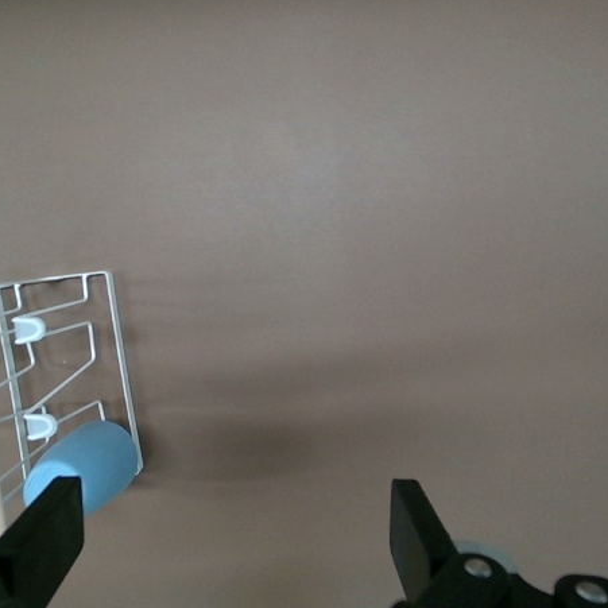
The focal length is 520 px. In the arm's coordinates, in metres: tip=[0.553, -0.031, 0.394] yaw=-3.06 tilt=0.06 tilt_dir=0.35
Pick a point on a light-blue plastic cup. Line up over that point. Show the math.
Light-blue plastic cup: at (96, 453)
Going straight down, the gripper lands at: (286, 309)
Gap right in the picture ≈ -0.173 m
Gap up in the picture ≈ -0.117 m
Picture right, in the arm's axes = (cos(yaw), sin(yaw)) = (cos(-3.06), sin(-3.06)) = (-0.997, -0.082)
Picture up, in the arm's axes = (-sin(yaw), cos(yaw)) = (0.082, -0.997)
Move = gap right × picture right + gap up × picture up = -0.173 × (-0.997, -0.082) + (-0.117) × (0.082, -0.997) = (0.163, 0.131) m
Goal = tip + move = (0.553, -0.031) + (0.163, 0.131) = (0.716, 0.100) m
Length of the move = √(0.163² + 0.131²) = 0.209 m
Lined up to begin with (within 0.02 m)? 0.209 ≥ 0.02, so no
